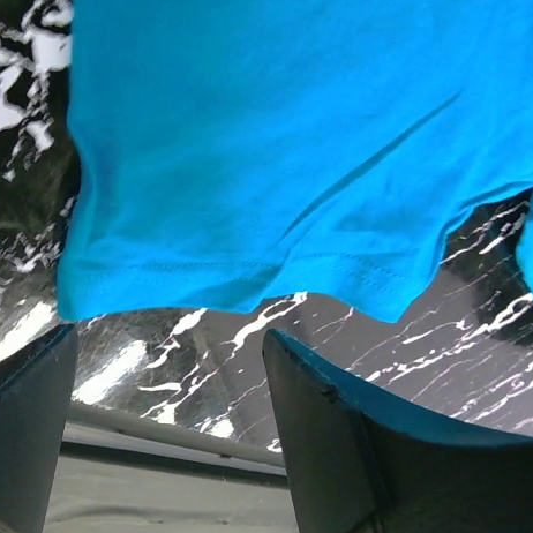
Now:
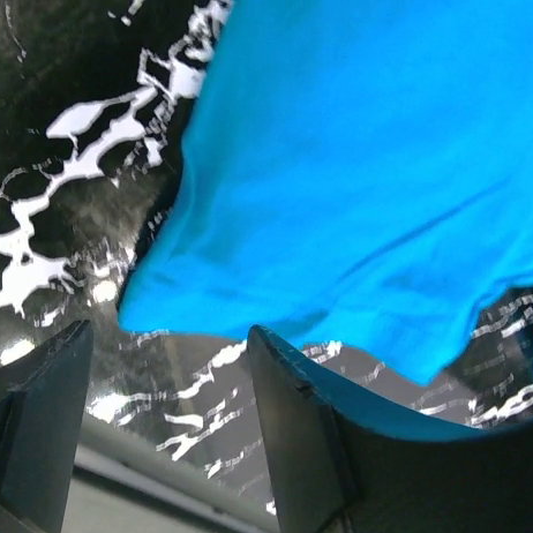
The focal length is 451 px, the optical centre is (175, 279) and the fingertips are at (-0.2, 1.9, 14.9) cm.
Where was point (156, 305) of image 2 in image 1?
[92, 291]
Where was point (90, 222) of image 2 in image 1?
out of view
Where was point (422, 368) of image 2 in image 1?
[391, 308]
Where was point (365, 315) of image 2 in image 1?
[323, 262]
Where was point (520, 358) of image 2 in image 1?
[505, 272]
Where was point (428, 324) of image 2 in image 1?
[391, 263]
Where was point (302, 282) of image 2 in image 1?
[246, 241]
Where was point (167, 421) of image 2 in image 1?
[144, 391]
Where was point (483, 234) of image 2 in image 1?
[439, 158]
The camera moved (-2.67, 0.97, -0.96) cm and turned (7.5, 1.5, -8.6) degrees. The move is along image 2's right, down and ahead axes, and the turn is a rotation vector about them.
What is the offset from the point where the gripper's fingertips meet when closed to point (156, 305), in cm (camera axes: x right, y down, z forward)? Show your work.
In image 1: (92, 291)
Lens distortion: small
Corrected for the turn = (92, 291) rotated by (-7.5, -1.5, 8.6) degrees = (73, 337)
Parallax in x = 73 − 156 = -83 px
Pixels from centre = 73 − 175 = -102 px
Depth = (focal length × move right − pixels from centre × move ahead) / parallax = (451 × (-2.67) − (-102) × (-0.96)) / (-83) = (-1204.17 − 97.92) / (-83) = -1302.09 / (-83) = 15.7 cm
Right of the camera = (x − centre x) × depth / focal length = (156 − 175) × 15.7 / 451 = -0.7 cm
Down from the camera = (y − centre y) × depth / focal length = (305 − 279) × 15.7 / 451 = 0.9 cm
Offset = (right, down, depth) − fingertips = (-0.7, 0.9, 15.7) − (-0.2, 1.9, 14.9) = (-0.5, -1.0, 0.8) cm
Is that point where the fingertips would close? maybe
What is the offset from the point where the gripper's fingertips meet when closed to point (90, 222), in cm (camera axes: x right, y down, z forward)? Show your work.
In image 1: out of view, so can't triangulate
Depth by eye ≈ 13.8 cm
Right of the camera = (x − centre x) × depth / focal length = (90 − 175) × 13.8 / 451 = -2.6 cm
Down from the camera = (y − centre y) × depth / focal length = (222 − 279) × 13.8 / 451 = -1.7 cm
Offset = (right, down, depth) − fingertips = (-2.6, -1.7, 13.8) − (-0.2, 1.9, 14.9) = (-2.4, -3.6, -1.1) cm
Is that point where the fingertips would close? no
